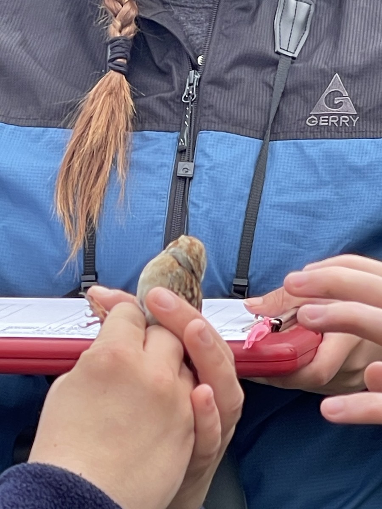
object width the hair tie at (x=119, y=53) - 1.6 cm
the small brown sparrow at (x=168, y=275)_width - 3.9 cm
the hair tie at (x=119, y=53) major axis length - 2.8 cm
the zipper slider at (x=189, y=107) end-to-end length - 6.4 cm
